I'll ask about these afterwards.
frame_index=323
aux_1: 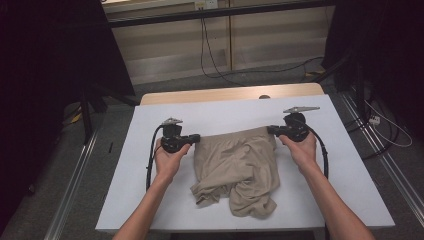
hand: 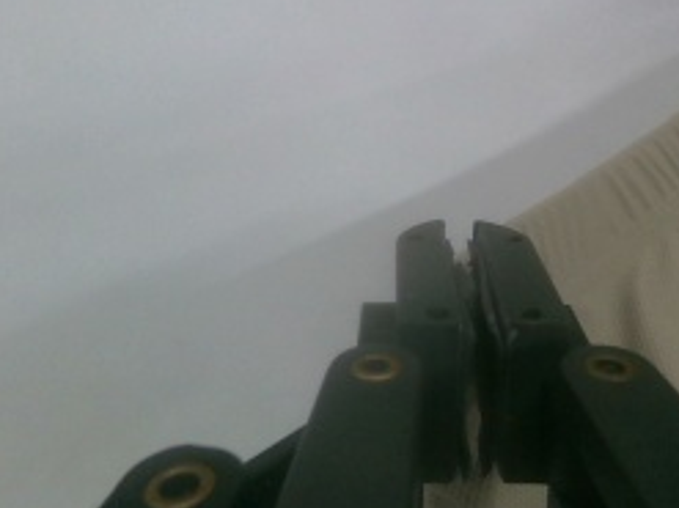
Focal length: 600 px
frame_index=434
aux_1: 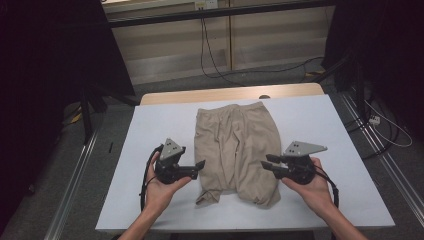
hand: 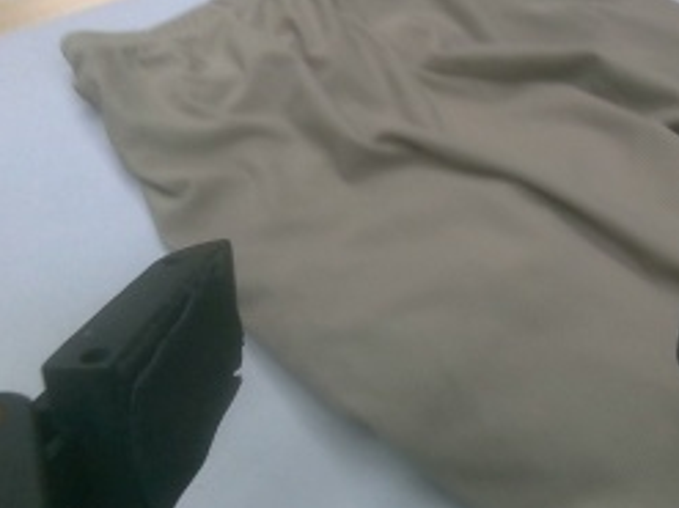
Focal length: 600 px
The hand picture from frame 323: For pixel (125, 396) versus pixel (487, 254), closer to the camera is pixel (487, 254).
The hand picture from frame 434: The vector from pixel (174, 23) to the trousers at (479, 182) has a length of 19.9 cm.
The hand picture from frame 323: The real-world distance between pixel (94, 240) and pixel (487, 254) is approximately 11.1 cm.
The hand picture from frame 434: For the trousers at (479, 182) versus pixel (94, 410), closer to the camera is pixel (94, 410).
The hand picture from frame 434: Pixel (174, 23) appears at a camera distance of 33.1 cm.
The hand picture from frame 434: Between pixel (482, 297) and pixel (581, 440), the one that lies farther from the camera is pixel (482, 297).
